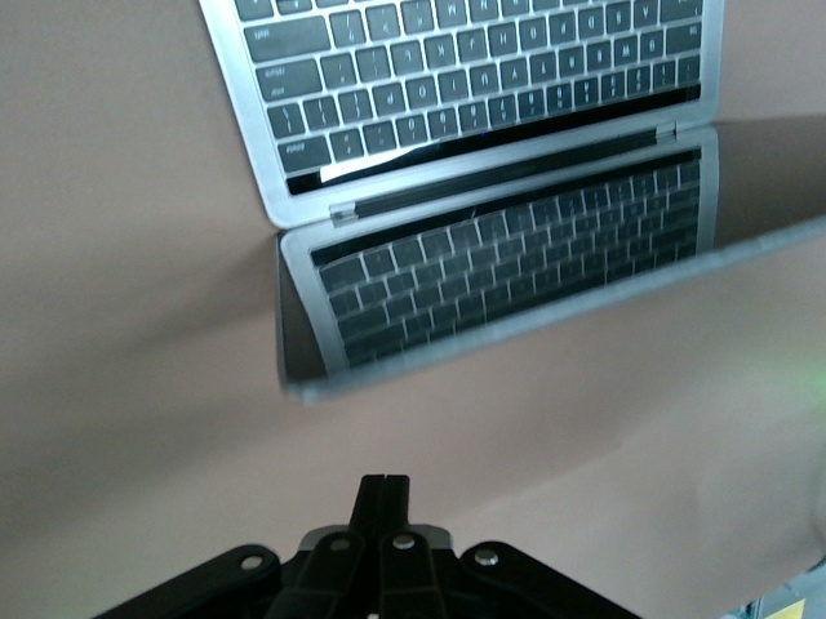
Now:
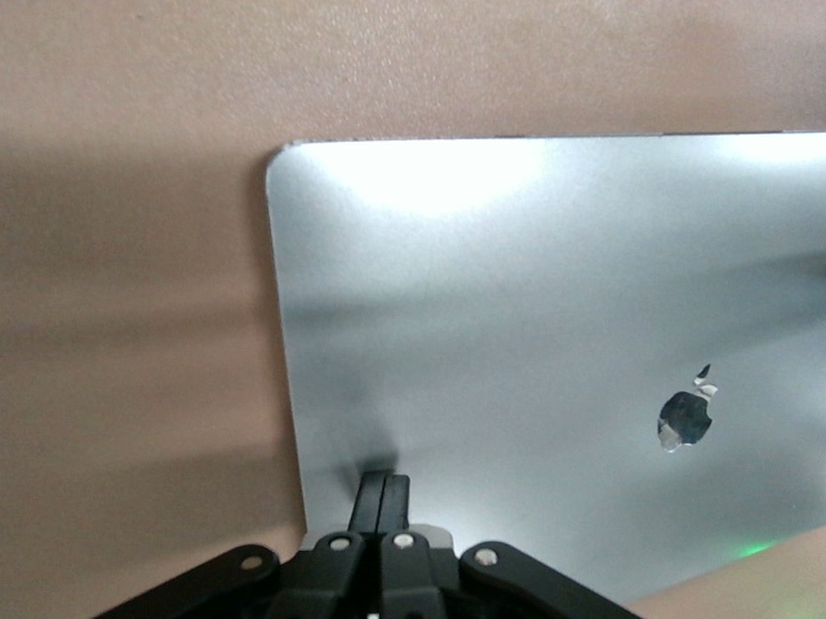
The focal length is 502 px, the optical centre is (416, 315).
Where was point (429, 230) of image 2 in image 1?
out of view
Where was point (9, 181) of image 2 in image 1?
out of view
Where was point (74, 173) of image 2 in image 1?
out of view
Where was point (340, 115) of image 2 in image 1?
out of view
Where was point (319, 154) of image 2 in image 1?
out of view
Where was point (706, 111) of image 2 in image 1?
out of view
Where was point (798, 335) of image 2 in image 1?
out of view
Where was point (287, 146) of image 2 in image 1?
out of view
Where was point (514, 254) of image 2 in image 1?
out of view
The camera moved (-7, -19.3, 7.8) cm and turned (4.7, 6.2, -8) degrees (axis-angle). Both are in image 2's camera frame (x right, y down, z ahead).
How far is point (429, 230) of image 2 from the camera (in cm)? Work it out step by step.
Same point in image 1: out of view, so can't triangulate
Depth by eye ≈ 14.2 cm
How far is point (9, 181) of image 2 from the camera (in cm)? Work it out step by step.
Same point in image 1: out of view, so can't triangulate
Depth by eye ≈ 10.8 cm
